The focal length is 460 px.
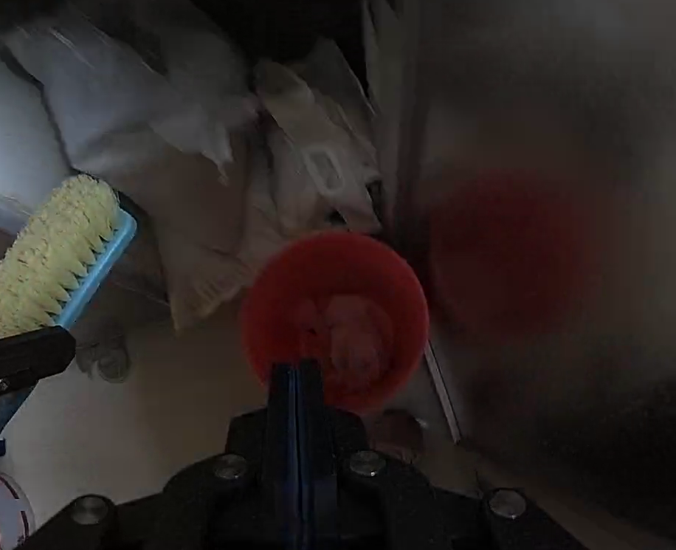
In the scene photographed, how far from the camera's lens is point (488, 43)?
0.169 metres

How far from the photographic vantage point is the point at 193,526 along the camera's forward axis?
59 mm

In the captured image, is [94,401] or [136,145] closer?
[136,145]

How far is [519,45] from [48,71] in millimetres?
387

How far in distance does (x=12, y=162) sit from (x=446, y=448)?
700 millimetres

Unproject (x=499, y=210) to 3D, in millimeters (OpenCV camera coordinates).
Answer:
(94, -37, 248)

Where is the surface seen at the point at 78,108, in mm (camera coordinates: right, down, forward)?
(-233, -151, 338)

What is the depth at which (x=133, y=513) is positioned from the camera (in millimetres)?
65

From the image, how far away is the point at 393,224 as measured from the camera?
0.550m

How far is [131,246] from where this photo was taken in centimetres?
55.1

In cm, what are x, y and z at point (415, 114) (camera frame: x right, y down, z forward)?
(5.8, -11.7, 31.3)

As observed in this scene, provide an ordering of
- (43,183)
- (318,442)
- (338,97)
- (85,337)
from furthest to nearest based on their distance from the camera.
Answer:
(85,337)
(338,97)
(43,183)
(318,442)

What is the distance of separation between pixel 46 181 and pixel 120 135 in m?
0.098

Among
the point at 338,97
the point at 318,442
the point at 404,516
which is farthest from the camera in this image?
the point at 338,97

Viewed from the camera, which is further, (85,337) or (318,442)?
(85,337)

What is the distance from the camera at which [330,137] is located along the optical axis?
49.8 cm

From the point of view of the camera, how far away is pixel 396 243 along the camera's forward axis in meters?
0.591

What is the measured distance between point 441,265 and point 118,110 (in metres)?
0.334

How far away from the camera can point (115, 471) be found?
725 millimetres

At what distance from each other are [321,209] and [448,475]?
0.465m

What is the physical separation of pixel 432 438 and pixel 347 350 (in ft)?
0.675

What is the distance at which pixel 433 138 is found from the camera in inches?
11.95

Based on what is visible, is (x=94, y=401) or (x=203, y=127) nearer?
(x=203, y=127)
